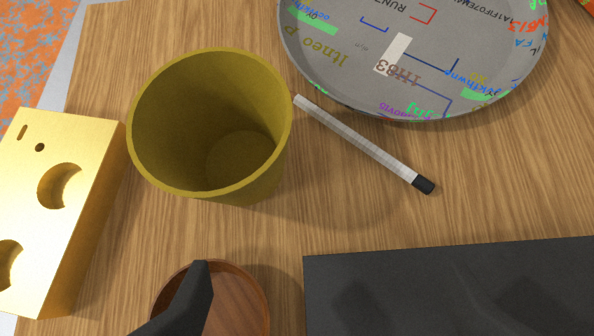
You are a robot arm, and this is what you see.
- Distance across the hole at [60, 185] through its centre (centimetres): 3.3cm
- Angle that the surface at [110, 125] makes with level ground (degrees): 0°
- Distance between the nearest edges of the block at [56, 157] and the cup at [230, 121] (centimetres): 5.3cm
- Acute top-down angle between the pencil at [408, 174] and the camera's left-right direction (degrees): 40°
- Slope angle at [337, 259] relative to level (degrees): 11°
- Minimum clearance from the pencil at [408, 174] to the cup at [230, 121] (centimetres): 3.0cm
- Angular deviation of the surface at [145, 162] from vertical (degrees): 11°
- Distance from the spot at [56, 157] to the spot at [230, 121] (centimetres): 12.2cm
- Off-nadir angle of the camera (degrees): 20°
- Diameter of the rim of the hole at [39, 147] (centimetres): 0.7cm
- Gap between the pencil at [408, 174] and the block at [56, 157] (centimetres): 11.7cm
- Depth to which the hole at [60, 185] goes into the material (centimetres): 1.2cm
